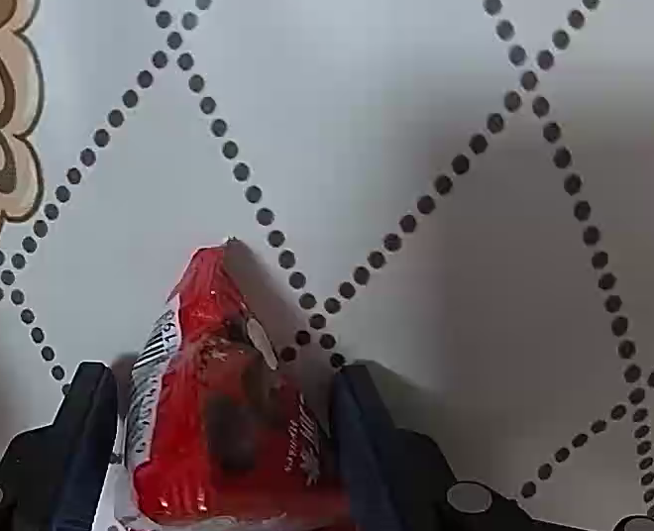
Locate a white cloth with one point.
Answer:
(520, 45)

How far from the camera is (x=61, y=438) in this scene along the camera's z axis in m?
0.09

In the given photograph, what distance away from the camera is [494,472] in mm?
111

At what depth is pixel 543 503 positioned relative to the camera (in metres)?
0.11

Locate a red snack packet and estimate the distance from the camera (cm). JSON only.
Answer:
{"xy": [234, 423], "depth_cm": 10.0}

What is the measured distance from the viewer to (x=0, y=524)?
0.232 feet

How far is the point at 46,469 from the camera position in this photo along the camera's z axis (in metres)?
0.09

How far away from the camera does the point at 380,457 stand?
96 mm

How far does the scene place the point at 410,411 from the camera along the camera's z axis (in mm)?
113
